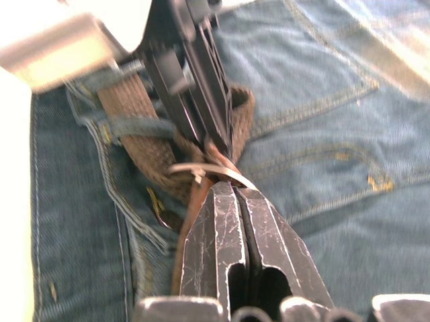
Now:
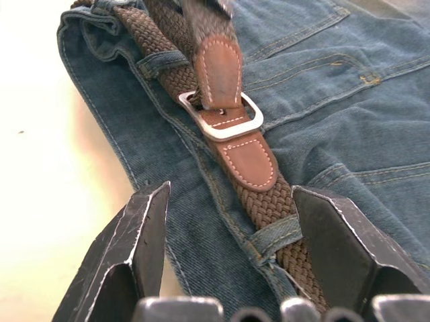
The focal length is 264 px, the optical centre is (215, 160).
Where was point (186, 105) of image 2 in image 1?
moved
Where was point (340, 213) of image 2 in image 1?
on the gripper
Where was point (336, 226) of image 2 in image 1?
on the gripper
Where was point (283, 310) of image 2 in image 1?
on the gripper
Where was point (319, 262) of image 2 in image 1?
on the gripper
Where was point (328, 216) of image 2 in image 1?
on the gripper
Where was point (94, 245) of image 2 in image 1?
on the gripper
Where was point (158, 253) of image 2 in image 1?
on the gripper
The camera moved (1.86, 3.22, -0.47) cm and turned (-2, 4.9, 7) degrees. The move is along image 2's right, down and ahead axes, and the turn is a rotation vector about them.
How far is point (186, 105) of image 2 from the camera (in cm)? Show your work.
Same point in image 1: it moved, so can't triangulate
Estimated depth ≈ 15.2 cm
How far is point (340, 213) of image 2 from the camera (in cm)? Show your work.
Same point in image 1: it moves with the camera, so can't triangulate
Estimated depth ≈ 7.2 cm
